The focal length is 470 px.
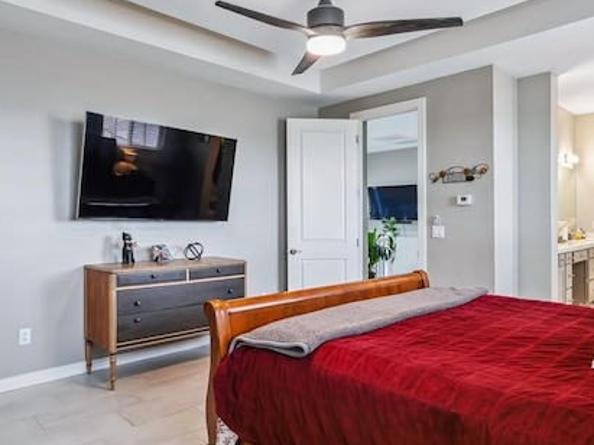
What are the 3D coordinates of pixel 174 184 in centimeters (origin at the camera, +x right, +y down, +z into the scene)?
(-106, -33, 403)

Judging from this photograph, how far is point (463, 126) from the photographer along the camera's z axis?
418 cm

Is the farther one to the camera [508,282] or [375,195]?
[375,195]

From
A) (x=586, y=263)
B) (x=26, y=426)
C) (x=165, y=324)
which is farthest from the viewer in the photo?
(x=586, y=263)

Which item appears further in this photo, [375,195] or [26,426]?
[375,195]

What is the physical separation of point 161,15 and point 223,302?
2660 millimetres

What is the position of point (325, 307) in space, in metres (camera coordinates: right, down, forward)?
(0.15, 0.43, 2.39)

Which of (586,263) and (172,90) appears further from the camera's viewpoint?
(586,263)

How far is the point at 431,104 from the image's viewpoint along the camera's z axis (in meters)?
4.42

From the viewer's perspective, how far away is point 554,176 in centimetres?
418

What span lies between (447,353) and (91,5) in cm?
325

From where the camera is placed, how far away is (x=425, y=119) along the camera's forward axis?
445 cm

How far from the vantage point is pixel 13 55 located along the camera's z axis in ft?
11.0

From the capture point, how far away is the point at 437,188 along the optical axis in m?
4.39

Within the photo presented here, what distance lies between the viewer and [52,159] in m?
3.54

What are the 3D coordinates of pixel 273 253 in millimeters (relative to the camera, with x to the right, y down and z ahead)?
(-245, 334, 4999)

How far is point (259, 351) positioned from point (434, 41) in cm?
316

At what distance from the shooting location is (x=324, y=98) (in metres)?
5.10

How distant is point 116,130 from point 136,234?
0.90 meters

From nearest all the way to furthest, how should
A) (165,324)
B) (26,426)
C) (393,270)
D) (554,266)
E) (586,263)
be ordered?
(26,426) → (165,324) → (554,266) → (586,263) → (393,270)

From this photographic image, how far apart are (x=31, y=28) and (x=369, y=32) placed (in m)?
2.37

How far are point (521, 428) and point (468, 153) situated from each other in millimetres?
3353

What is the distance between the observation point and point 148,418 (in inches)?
111
